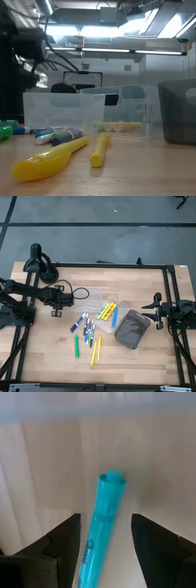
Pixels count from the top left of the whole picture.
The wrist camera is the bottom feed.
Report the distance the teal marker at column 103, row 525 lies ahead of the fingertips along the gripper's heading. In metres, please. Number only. 0.007
